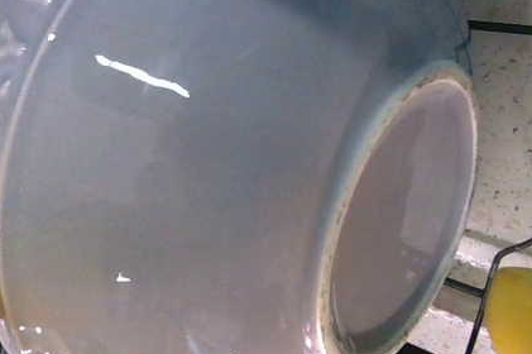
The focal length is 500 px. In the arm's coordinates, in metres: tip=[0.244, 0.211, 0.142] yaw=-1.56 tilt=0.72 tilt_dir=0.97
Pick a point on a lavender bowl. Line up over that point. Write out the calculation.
Lavender bowl: at (205, 119)
Spot straight below the gripper: (239, 295)
Error right in the picture: about 0.003 m
Error up in the picture: about 0.034 m
Picture right, in the arm's axes = (cos(yaw), sin(yaw)) = (cos(-1.56), sin(-1.56)) = (0.011, -1.000)
Picture up, in the arm's axes = (-sin(yaw), cos(yaw)) = (1.000, 0.011)
Move = error right * picture right + error up * picture up = 0.003 * (0.011, -1.000) + 0.034 * (1.000, 0.011) = (0.034, -0.003) m
Goal = tip + move = (0.244, 0.211) + (0.034, -0.003) = (0.278, 0.208) m
Length of the move = sqrt(0.034^2 + (-0.003)^2) = 0.034 m
Already lined up (within 0.02 m)? 0.034 >= 0.02, so no
